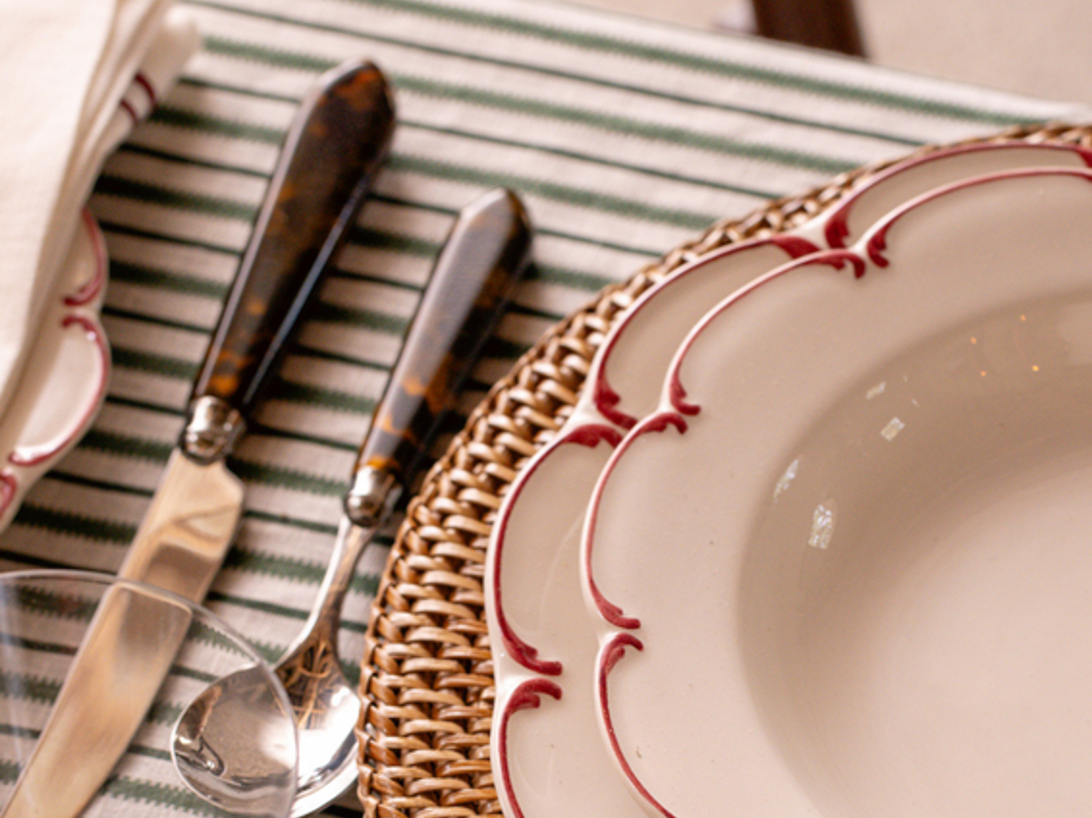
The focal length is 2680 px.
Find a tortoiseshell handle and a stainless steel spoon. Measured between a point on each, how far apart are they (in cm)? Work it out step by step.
Tortoiseshell handle: pixel (298, 230), depth ≈ 62.6 cm
Stainless steel spoon: pixel (369, 502), depth ≈ 59.2 cm
Offset in the image plane ≈ 7.0 cm
Depth offset = 62.6 − 59.2 = 3.4 cm
Total distance = √(offset in the image plane² + depth offset²) = √(7.0² + 3.4²) = 7.8 cm
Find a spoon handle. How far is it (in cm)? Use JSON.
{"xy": [440, 352], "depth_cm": 60.7}
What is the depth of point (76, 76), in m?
0.62
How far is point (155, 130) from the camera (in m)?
0.66
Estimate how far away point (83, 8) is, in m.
0.63
